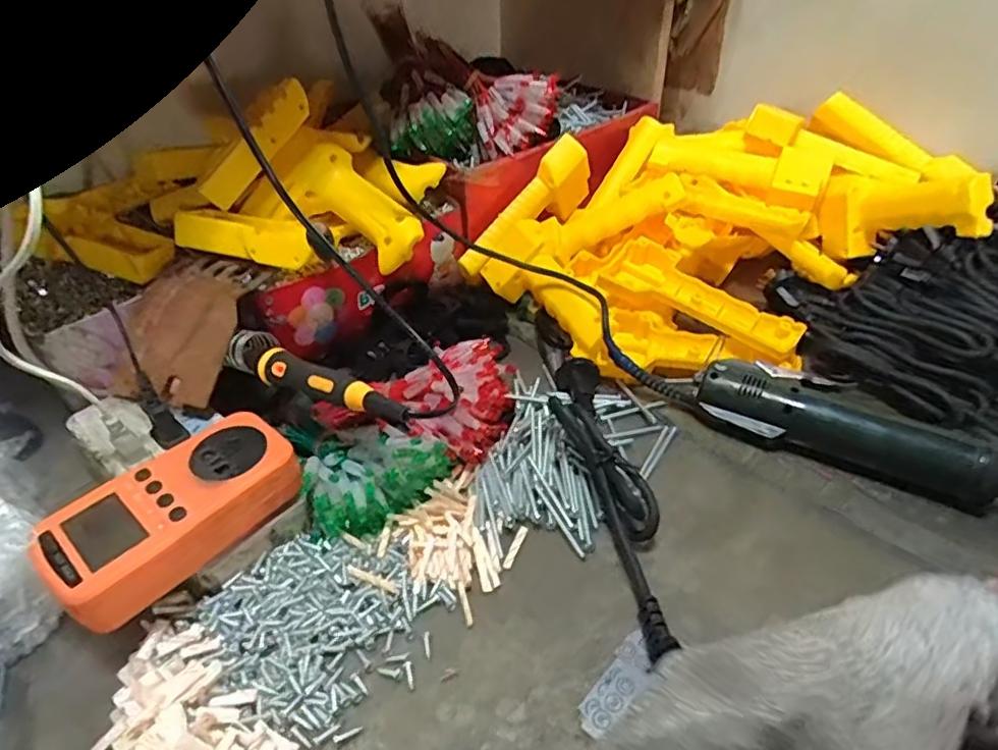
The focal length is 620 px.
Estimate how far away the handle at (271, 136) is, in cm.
50.0
